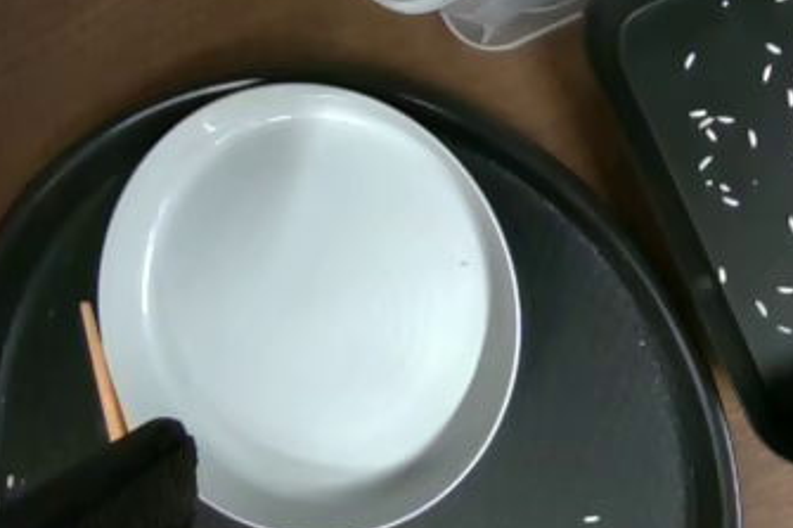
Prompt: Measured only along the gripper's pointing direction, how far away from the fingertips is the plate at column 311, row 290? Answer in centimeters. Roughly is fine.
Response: 21cm

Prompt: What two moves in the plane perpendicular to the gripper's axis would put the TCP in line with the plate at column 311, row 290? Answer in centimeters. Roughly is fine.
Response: 9cm to the left / 11cm down

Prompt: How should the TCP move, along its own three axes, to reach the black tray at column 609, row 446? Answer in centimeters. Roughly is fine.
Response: 4cm to the right / 15cm down / 16cm forward

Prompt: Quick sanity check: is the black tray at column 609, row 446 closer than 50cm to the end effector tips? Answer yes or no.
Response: yes

